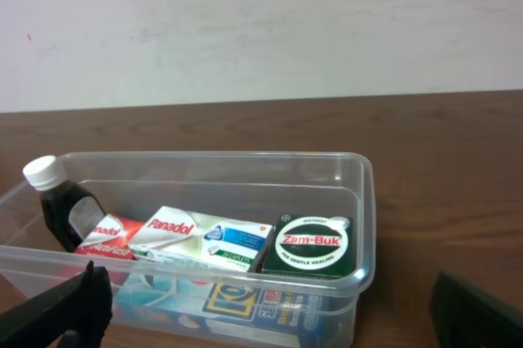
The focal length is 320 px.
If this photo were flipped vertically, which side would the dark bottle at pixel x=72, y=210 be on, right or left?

left

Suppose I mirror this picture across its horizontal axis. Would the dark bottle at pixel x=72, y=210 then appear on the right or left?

left

